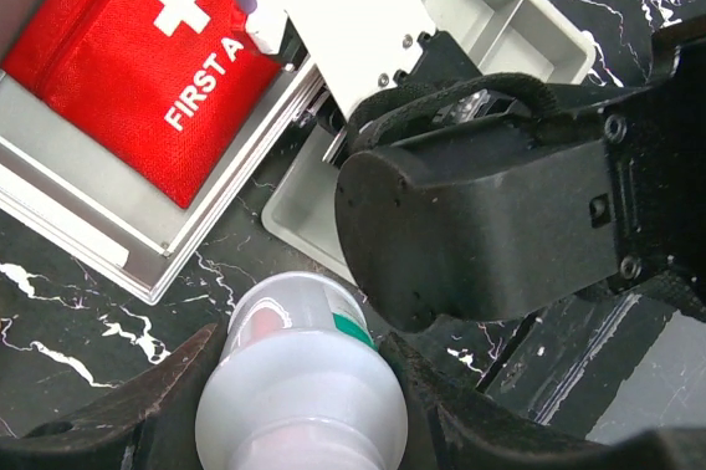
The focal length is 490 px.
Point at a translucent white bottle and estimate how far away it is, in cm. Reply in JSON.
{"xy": [302, 412], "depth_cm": 8.9}
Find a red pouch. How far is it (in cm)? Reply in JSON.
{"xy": [139, 57], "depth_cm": 28.6}
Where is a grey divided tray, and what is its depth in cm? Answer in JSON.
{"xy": [505, 24], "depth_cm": 34.4}
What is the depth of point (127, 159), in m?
0.31
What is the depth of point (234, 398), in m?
0.10
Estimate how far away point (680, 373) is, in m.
0.46
